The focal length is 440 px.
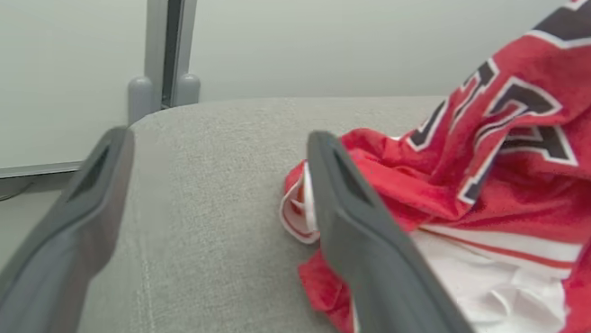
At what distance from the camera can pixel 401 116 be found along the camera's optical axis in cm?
48.3

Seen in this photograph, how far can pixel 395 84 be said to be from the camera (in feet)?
2.955

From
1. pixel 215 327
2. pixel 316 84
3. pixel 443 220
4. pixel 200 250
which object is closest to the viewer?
pixel 443 220

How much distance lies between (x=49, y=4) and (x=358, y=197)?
1.932ft

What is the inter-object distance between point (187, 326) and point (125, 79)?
0.492 m

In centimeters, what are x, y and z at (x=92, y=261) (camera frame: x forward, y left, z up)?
(7.9, 3.8, -1.8)

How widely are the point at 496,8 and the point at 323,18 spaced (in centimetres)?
37.5

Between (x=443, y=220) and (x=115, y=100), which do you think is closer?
(x=443, y=220)

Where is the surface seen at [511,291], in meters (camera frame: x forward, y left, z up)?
(0.202, -0.088, -0.051)

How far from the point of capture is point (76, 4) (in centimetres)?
53.7

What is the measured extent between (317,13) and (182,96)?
0.262 meters

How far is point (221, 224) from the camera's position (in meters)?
0.308

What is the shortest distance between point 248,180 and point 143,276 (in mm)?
107

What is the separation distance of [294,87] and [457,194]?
2.045ft

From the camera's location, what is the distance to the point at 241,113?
43.2 centimetres

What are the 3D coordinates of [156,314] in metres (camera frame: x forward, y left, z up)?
(0.262, 0.083, -0.088)

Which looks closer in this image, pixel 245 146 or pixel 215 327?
pixel 215 327

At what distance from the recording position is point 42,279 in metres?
0.065

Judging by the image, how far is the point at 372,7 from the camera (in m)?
0.752

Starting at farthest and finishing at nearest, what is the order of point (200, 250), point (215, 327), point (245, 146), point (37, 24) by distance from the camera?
1. point (37, 24)
2. point (245, 146)
3. point (200, 250)
4. point (215, 327)

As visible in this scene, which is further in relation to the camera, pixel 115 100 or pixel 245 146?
pixel 115 100

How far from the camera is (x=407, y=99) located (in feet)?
1.813

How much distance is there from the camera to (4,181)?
0.722m
